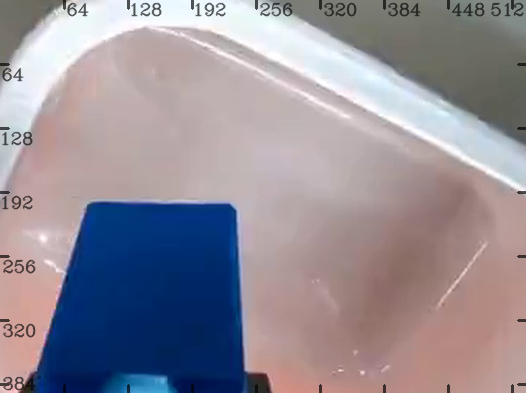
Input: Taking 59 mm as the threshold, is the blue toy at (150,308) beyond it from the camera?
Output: yep
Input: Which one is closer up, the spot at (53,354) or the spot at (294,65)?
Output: For the spot at (53,354) versus the spot at (294,65), closer to the camera is the spot at (53,354).
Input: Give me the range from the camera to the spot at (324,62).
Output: The camera is separated from the spot at (324,62) by 193 mm.
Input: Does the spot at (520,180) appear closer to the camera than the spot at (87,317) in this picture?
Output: nope
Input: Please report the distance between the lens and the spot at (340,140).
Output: The estimated depth of the spot at (340,140) from the camera is 353 mm.
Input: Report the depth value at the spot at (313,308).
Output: The depth of the spot at (313,308) is 399 mm.
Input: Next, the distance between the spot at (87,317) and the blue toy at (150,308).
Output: Taking depth into account, the spot at (87,317) and the blue toy at (150,308) are 15 mm apart.
